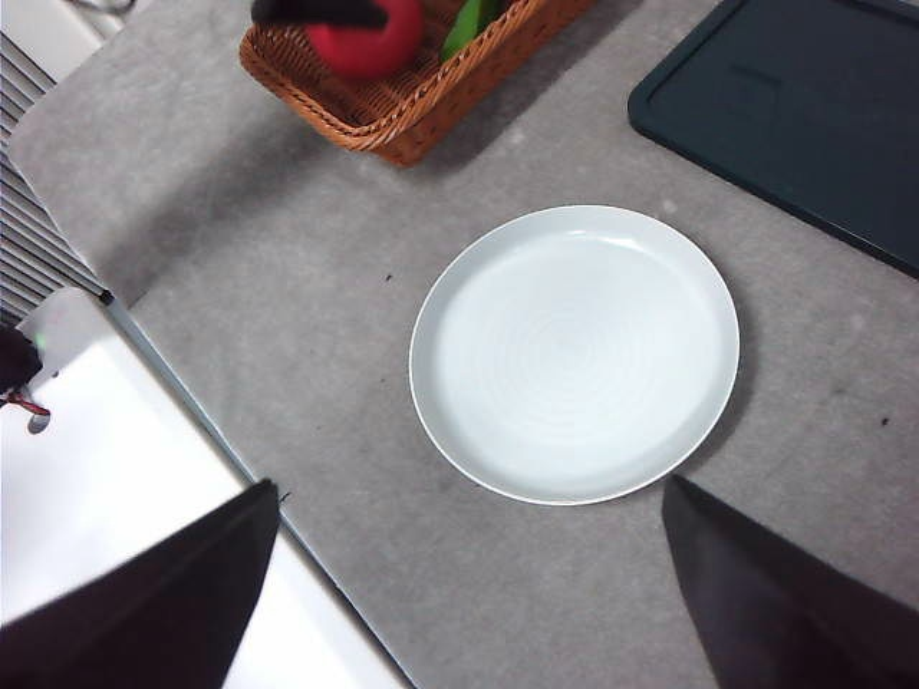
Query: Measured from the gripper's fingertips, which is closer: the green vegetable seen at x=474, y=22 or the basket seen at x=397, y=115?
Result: The basket.
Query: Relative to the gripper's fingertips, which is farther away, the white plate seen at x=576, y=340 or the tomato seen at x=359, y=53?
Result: The tomato.
